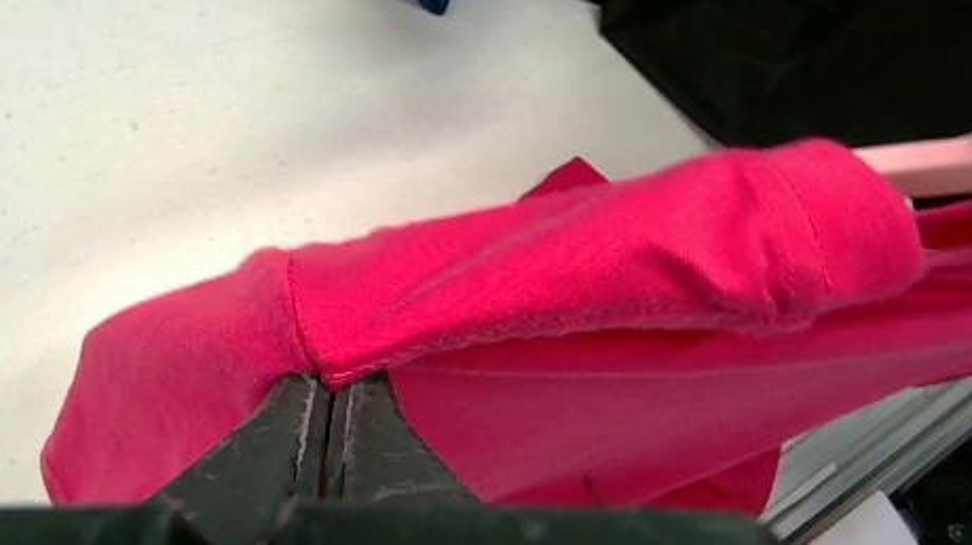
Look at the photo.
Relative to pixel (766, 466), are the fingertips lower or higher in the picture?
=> In the picture, the fingertips appear higher than pixel (766, 466).
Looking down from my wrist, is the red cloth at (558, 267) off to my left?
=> No.
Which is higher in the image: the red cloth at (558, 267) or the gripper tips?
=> The red cloth at (558, 267) is higher in the image.
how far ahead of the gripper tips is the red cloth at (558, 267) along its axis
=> 0.8 cm more.
